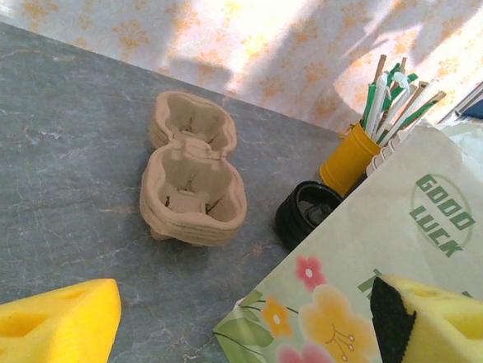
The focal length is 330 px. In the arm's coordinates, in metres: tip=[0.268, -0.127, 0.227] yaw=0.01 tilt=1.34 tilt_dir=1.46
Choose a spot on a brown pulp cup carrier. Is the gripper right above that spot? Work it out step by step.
Brown pulp cup carrier: at (192, 202)
Spot straight below the gripper: below the image
Offset right in the image ≈ 0.031 m
Offset up in the image ≈ 0.207 m
Image right, in the arm's axes = (cos(yaw), sin(yaw)) = (cos(0.01), sin(0.01)) = (1.000, 0.010)
Image up, in the arm's axes = (-sin(yaw), cos(yaw)) = (-0.010, 1.000)
Move = offset right × image right + offset up × image up = 0.031 × (1.000, 0.010) + 0.207 × (-0.010, 1.000) = (0.029, 0.207) m
Target = tip + move = (0.268, -0.127) + (0.029, 0.207) = (0.297, 0.080) m
Distance to move = √(0.029² + 0.207²) = 0.209 m
Lined up (within 0.02 m)? 0.209 ≥ 0.02, so no
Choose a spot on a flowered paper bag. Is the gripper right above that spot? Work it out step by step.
Flowered paper bag: at (426, 222)
Spot straight below the gripper: below the image
Offset right in the image ≈ 0.087 m
Offset up in the image ≈ 0.051 m
Image right, in the arm's axes = (cos(yaw), sin(yaw)) = (cos(0.01), sin(0.01)) = (1.000, 0.010)
Image up, in the arm's axes = (-sin(yaw), cos(yaw)) = (-0.010, 1.000)
Move = offset right × image right + offset up × image up = 0.087 × (1.000, 0.010) + 0.051 × (-0.010, 1.000) = (0.086, 0.052) m
Target = tip + move = (0.268, -0.127) + (0.086, 0.052) = (0.354, -0.075) m
Distance to move = √(0.086² + 0.052²) = 0.100 m
Lined up (within 0.02 m)? 0.100 ≥ 0.02, so no
